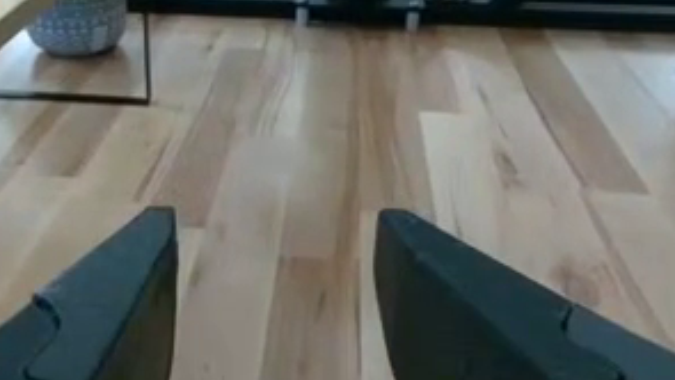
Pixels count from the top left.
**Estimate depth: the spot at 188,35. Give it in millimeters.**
693

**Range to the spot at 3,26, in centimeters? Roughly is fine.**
29

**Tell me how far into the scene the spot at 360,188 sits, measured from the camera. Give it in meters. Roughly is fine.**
0.47

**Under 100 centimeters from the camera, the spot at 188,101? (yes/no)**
yes

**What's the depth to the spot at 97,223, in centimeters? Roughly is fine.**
42

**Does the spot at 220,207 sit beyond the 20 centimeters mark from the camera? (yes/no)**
yes

